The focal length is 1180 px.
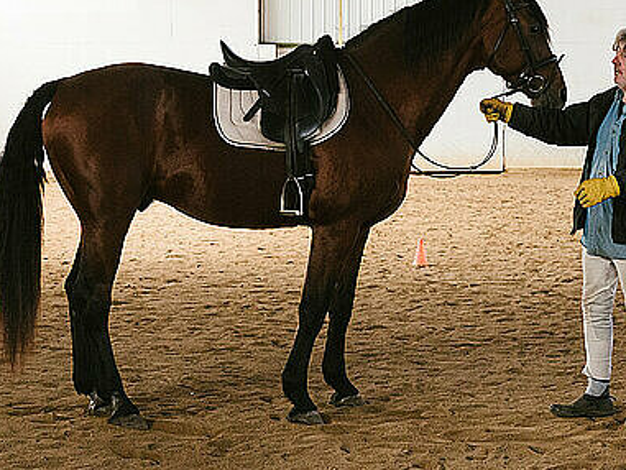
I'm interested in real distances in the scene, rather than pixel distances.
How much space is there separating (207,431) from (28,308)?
34.2 inches

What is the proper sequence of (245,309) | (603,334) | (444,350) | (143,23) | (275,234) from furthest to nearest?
(143,23)
(275,234)
(245,309)
(444,350)
(603,334)

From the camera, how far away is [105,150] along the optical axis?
461 centimetres

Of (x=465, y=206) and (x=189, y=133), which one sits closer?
(x=189, y=133)

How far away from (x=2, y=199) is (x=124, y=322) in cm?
225

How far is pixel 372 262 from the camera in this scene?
9547 millimetres

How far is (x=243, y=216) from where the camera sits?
4754 mm

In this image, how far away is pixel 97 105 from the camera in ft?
15.3

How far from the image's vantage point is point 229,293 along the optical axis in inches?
313

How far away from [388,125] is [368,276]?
4080 mm

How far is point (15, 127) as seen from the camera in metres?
4.74

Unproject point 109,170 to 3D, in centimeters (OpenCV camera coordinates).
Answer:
(-78, -25, 460)

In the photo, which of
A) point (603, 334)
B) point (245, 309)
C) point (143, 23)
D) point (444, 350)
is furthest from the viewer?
point (143, 23)

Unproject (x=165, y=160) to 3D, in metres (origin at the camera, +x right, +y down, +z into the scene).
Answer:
(-0.58, -0.29, 4.69)

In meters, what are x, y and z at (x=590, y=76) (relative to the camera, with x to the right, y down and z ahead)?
(5.20, -2.97, 21.90)

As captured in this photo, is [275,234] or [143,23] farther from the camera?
[143,23]

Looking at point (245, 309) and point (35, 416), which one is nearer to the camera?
point (35, 416)

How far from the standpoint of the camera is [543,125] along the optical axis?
15.2ft

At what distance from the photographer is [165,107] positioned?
4.68 meters

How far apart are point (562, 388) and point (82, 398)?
206 cm

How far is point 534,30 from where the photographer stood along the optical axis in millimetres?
4696

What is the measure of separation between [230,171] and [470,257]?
5.37m

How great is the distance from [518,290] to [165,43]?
48.9ft
